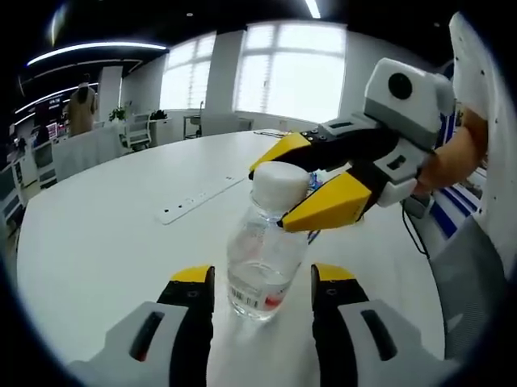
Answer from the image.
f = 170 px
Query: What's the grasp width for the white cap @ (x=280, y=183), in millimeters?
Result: 29 mm
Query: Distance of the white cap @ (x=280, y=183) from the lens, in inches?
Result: 3.3 in
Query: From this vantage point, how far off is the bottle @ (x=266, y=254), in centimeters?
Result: 9.4 cm
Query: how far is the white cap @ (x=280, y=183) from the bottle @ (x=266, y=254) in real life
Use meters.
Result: 0.042 m
